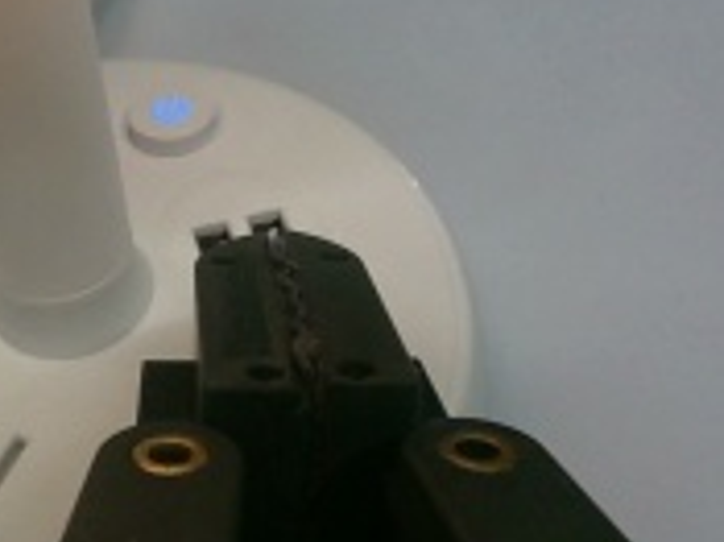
<question>Farther one, the button seen at (171, 113) or the spot at pixel (407, 22)?</question>
<answer>The spot at pixel (407, 22).</answer>
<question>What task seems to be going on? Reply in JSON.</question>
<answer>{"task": "possibly reaching toward a white device to press its button"}</answer>
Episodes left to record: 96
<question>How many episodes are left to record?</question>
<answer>96 episodes</answer>
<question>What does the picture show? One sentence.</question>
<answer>A black gripper with its jaws closed is above a round white base that has a white post and a round button with a blue light.</answer>
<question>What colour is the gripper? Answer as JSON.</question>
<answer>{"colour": "black"}</answer>
